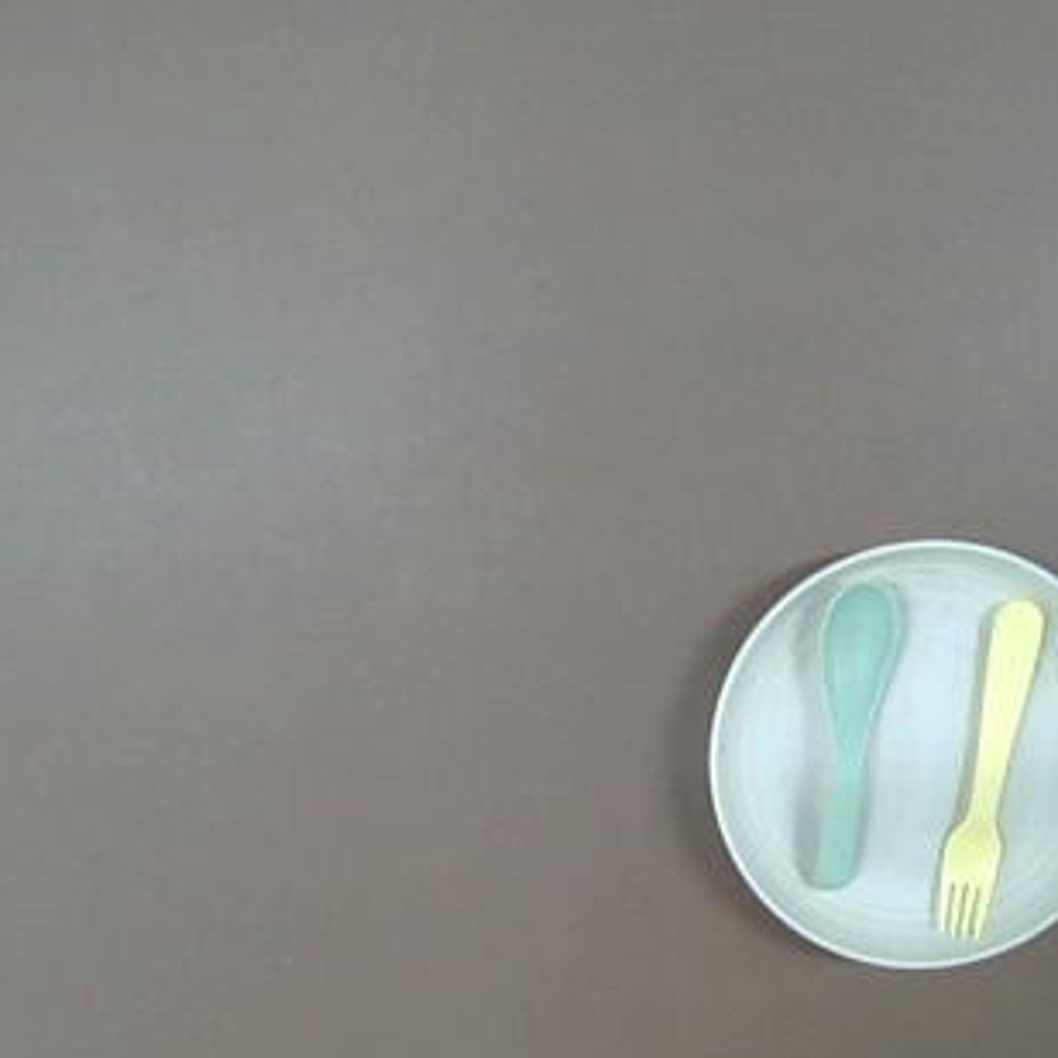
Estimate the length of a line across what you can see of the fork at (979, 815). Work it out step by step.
Real size ≈ 16.2 cm
Endpoints: (955, 937), (1024, 600)
Size in pixels = √((1024 − 955)² + (937 − 600)²) = 344 px
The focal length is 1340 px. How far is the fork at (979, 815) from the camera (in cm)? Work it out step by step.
Depth = focal length × real size / size in pixels = 1340 × 16.2 / 344 = 63.1 cm
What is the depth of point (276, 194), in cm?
59.2
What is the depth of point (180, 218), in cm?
59.3
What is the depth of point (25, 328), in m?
0.599
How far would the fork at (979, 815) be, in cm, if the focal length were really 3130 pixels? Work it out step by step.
Depth = focal length × real size / size in pixels = 3130 × 16.2 / 344 = 147.4 cm
